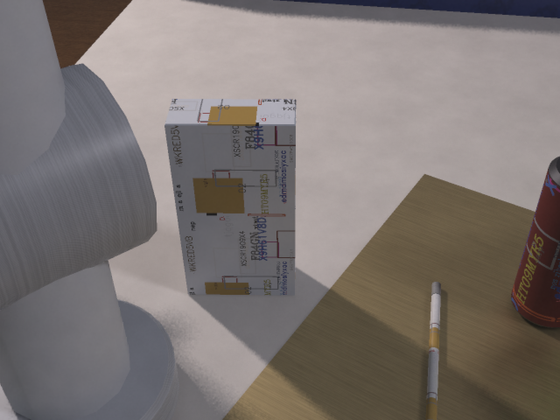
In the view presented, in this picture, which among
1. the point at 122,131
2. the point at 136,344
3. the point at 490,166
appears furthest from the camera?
the point at 490,166

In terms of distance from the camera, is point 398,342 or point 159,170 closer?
point 398,342

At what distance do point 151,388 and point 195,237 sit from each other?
12.2 centimetres

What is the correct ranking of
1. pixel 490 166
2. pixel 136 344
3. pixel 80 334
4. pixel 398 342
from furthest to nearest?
pixel 490 166 > pixel 398 342 > pixel 136 344 > pixel 80 334

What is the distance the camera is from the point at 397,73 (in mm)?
847

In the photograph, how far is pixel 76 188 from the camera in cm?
32.6

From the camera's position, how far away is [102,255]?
358mm

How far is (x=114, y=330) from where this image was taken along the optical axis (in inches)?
16.54

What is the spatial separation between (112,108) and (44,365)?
0.157 m

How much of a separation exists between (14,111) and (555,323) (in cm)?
41.3

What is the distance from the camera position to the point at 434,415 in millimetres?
457

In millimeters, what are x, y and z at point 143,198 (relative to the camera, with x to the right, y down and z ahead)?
(-70, -6, 350)

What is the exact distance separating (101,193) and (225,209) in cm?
17.0

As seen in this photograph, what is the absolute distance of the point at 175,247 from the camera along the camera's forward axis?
0.602 meters

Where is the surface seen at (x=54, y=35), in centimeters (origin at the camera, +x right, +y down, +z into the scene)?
(-99.3, -76.9, 297.8)

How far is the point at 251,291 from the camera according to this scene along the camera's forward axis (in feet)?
1.812

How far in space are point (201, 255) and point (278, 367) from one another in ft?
0.345

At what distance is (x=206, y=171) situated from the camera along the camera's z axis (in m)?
0.477

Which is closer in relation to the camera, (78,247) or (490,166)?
(78,247)

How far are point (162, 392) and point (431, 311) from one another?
21.9 centimetres

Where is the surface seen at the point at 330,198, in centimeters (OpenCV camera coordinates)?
(4.9, -1.1, 65.4)

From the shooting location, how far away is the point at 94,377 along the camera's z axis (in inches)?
16.36
